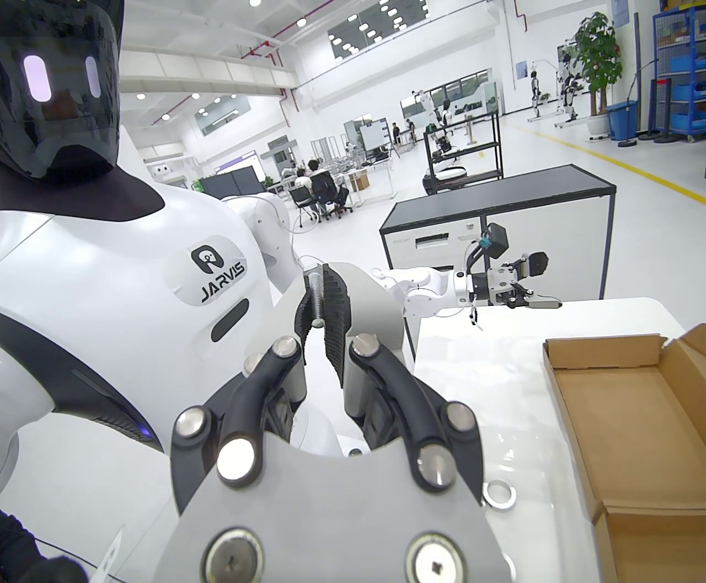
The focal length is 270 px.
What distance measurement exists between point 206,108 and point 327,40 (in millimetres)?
3252

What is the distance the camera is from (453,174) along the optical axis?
3355mm

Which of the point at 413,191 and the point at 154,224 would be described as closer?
the point at 154,224

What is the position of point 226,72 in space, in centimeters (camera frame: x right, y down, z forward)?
(-237.0, -435.8, 543.3)

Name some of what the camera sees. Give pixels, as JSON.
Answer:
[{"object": "small threaded bolt", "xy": [314, 290]}]

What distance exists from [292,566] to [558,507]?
53.4cm

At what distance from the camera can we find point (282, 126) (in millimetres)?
6499

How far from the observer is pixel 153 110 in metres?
5.48

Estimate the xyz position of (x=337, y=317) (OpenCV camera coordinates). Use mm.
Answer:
(-1, 17, 114)

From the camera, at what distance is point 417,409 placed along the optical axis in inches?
2.66

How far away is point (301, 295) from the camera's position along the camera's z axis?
11.3cm

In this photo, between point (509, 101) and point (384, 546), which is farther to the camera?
point (509, 101)

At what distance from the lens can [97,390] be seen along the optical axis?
23.7 cm

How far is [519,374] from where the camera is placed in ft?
1.82

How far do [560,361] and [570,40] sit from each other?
640.0 cm

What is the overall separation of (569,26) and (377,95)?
371.0 centimetres

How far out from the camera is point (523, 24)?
426.6 cm

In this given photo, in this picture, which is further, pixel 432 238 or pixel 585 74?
pixel 585 74
